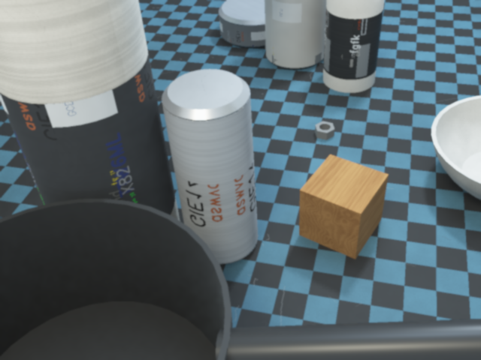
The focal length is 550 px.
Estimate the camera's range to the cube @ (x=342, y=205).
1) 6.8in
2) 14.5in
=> 2) 14.5in
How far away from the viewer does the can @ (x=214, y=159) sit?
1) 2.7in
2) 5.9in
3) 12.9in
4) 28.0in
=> 3) 12.9in
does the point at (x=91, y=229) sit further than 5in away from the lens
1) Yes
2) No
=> 1) Yes
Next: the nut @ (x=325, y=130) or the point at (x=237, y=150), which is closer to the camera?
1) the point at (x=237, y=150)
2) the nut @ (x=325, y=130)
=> 1) the point at (x=237, y=150)
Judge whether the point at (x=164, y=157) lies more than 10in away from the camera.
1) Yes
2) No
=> 1) Yes
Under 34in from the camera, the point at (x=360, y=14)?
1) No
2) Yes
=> 2) Yes
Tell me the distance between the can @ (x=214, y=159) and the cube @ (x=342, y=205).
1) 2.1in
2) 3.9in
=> 2) 3.9in
